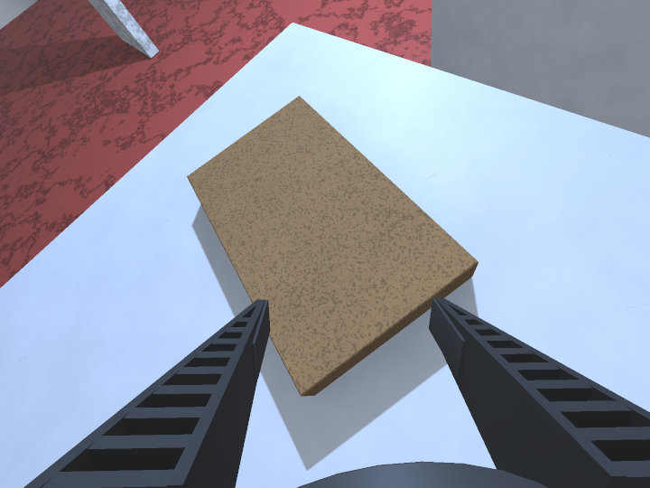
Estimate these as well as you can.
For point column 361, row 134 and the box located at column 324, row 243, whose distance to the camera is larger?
Point column 361, row 134 is the farther one.
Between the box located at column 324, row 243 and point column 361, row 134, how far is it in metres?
approx 0.129 m
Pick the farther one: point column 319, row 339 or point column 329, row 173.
Probably point column 329, row 173.
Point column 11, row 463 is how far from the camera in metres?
It's roughly 0.243 m from the lens.
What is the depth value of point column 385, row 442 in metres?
0.180 m from the camera.
